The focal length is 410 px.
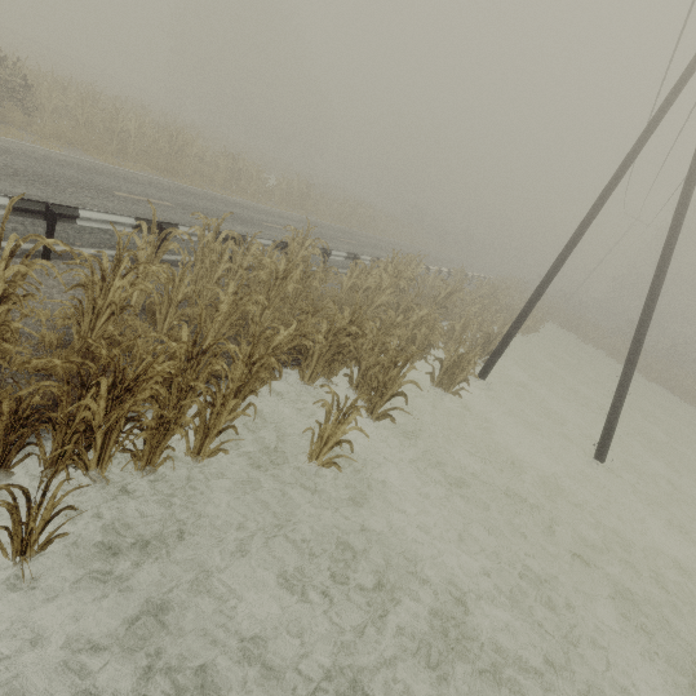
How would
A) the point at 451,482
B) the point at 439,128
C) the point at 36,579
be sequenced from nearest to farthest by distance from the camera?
the point at 36,579
the point at 451,482
the point at 439,128

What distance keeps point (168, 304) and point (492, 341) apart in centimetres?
1113

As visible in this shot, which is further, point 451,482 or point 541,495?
point 541,495

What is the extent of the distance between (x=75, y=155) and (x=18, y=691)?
15.8 meters

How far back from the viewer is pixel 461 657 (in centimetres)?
461

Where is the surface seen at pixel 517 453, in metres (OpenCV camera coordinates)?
(4.15, 2.59, 10.01)

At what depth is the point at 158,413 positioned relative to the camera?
15.8 ft

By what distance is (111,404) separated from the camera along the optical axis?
13.2 feet

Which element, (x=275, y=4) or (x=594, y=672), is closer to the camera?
(x=594, y=672)

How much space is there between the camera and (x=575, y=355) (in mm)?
29059

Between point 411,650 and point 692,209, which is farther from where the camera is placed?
point 692,209

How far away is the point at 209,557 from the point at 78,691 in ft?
4.70

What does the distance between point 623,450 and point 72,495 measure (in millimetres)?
16228

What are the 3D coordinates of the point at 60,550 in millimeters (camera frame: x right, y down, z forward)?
(-2585, 1824, 3795)

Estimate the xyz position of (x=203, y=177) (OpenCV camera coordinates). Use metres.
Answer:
(-7.31, -8.66, 21.18)

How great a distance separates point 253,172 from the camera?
2295 centimetres

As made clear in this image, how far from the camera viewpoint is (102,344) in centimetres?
499

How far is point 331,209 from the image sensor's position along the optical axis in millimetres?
34282

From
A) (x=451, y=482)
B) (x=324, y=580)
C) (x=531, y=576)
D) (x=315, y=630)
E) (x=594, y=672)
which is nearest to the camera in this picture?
(x=315, y=630)

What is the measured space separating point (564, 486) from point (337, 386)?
233 inches
